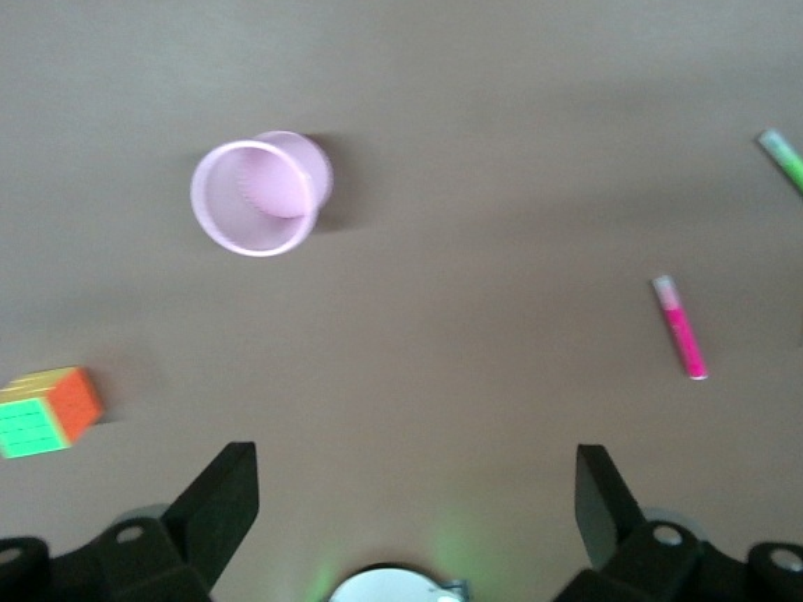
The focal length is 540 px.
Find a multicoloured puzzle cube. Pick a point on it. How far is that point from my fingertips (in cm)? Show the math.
Where the fingertips would meet: pixel (417, 477), depth ≈ 16.4 cm
Multicoloured puzzle cube: pixel (49, 409), depth ≈ 50.9 cm
Ahead = object depth - fingertip depth = 50.9 - 16.4 = 34.5 cm
Right of the fingertips ≈ -37.1 cm
Down from the fingertips ≈ 6.8 cm
Straight-line distance = sqrt(ahead^2 + right^2 + down^2) = sqrt(34.5^2 + (-37.1)^2 + 6.8^2) = 51.1 cm
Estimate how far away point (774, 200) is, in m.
0.530
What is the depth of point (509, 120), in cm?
49.1
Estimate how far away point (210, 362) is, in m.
0.563
